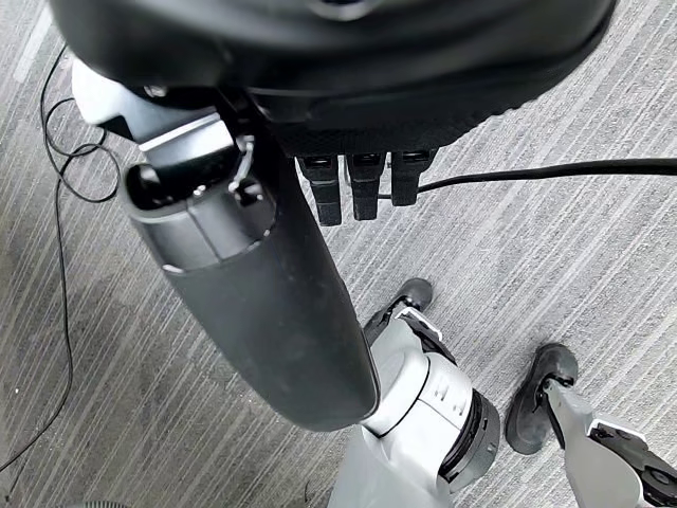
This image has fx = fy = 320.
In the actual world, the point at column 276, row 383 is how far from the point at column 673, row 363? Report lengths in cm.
76.1 cm
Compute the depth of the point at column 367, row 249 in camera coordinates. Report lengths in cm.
62.3 cm
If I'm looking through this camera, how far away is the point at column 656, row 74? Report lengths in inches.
19.9 in
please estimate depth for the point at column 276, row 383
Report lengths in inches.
3.2 in
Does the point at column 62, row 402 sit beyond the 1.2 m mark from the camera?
no
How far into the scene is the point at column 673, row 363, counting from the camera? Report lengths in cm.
53.7 cm
